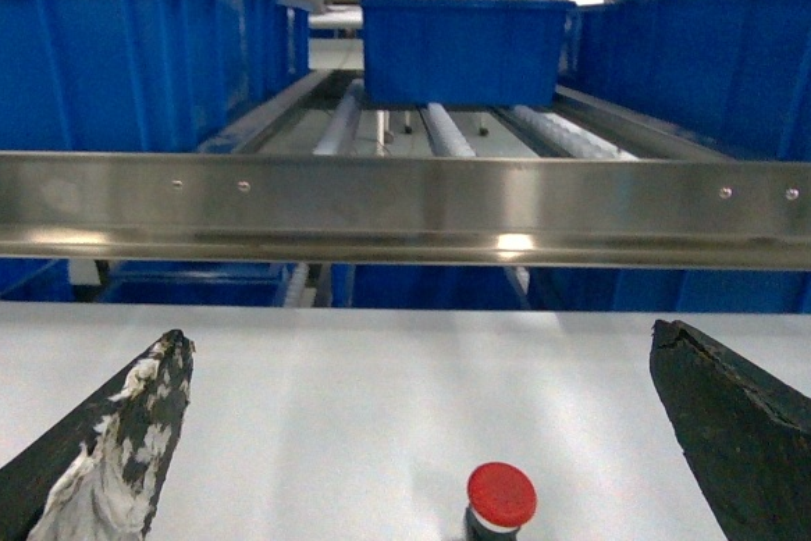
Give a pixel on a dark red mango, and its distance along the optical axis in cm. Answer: not in frame
